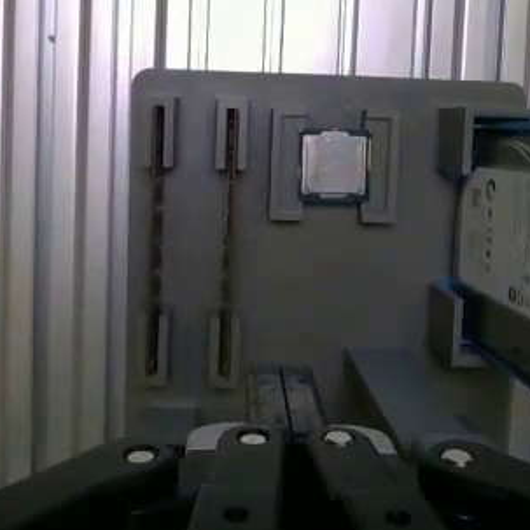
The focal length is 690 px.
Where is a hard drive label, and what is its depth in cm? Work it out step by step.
Position in the image: (527, 244)
Edges: (513, 309), (529, 170)
Span in the image = sqrt((529 - 513)**2 + (309 - 170)**2) = 140 px
Physical span ~ 5.9 cm
Depth = focal length * physical span / span in the image = 690 * 5.9 / 140 = 29.1 cm
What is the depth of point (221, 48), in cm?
36.2
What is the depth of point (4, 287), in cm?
36.9
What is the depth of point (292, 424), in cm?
12.6
